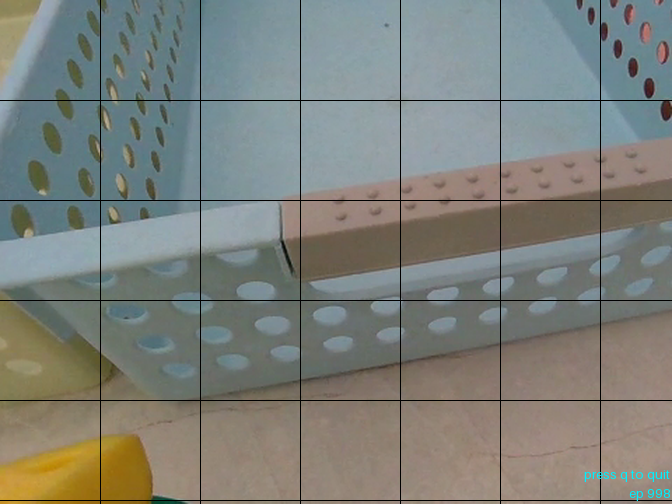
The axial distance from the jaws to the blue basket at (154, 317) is 39 millimetres.
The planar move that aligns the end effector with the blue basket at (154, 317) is 62 millimetres left and 3 millimetres up.
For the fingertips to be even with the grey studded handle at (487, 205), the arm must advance 31 millimetres.
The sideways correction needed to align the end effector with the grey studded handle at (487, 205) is 13 millimetres right.
